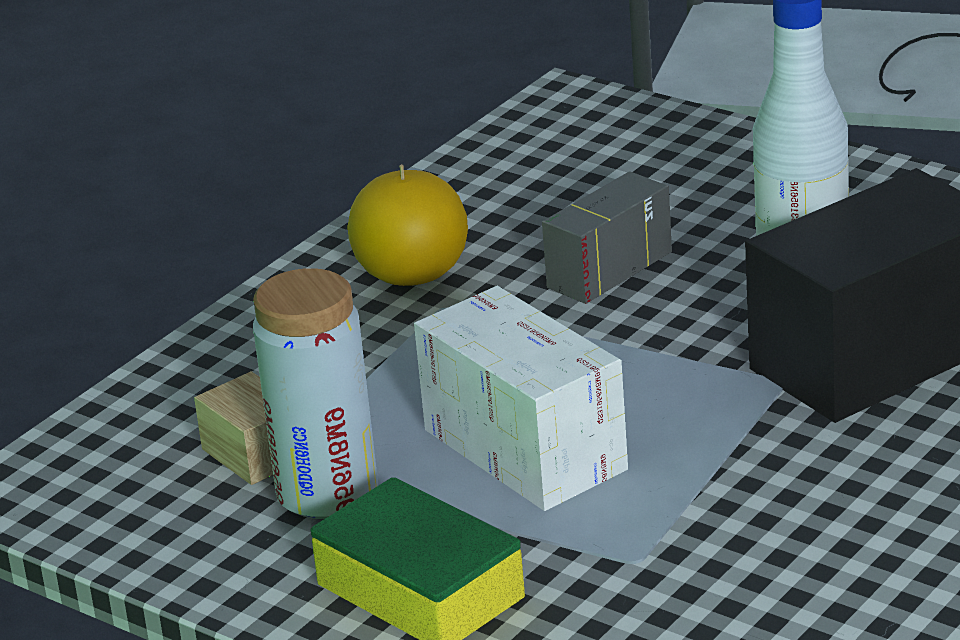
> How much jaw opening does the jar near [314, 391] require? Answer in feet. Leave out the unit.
0.2
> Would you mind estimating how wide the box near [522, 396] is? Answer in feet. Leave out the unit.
0.3
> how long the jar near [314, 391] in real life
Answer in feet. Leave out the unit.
0.5
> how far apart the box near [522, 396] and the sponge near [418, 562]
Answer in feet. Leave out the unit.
0.4
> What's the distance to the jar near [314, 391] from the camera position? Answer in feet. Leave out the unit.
5.5
